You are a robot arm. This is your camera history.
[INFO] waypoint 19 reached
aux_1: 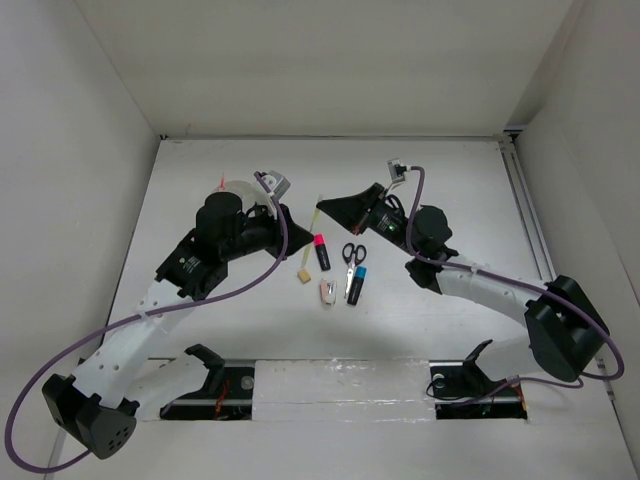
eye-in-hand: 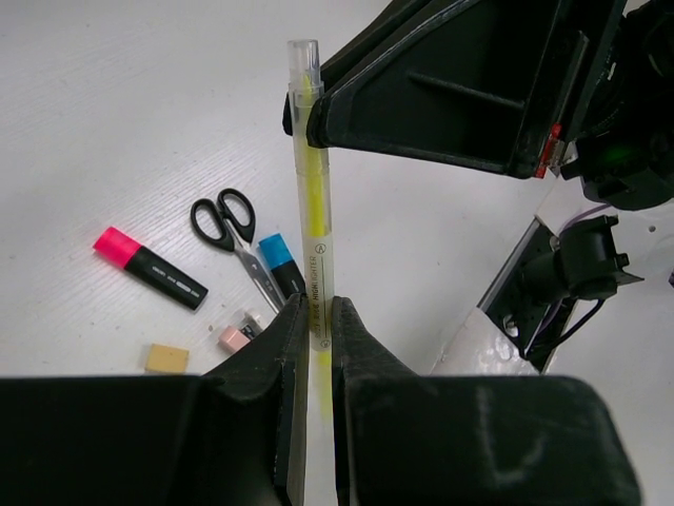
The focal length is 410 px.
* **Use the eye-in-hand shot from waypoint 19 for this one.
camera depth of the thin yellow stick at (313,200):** 0.122 metres
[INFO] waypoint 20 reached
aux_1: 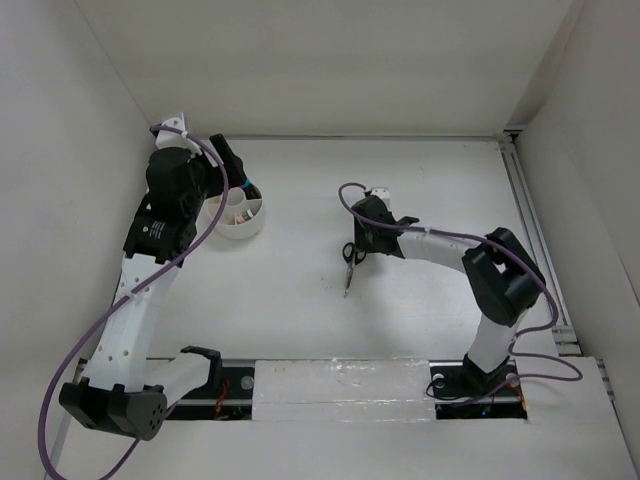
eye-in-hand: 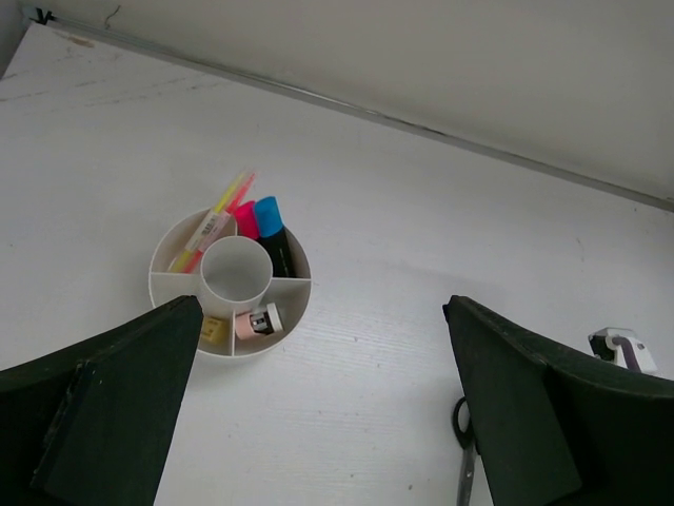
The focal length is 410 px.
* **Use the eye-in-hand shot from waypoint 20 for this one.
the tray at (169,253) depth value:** 0.390 metres
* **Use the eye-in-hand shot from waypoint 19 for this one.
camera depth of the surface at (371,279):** 0.476 metres
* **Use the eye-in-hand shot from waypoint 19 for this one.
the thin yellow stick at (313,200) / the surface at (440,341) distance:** 0.405 metres
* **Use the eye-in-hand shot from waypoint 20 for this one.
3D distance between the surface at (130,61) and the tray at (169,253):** 0.314 metres
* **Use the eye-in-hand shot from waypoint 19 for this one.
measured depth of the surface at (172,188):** 0.415 metres
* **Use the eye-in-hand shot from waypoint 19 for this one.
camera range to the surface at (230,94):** 0.476 metres
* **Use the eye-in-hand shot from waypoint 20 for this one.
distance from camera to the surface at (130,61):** 0.536 metres
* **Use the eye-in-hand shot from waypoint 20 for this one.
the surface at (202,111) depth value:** 0.544 metres
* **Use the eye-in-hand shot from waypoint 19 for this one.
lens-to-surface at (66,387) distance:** 0.034 metres
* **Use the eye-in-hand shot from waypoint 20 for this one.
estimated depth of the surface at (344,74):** 0.596 metres
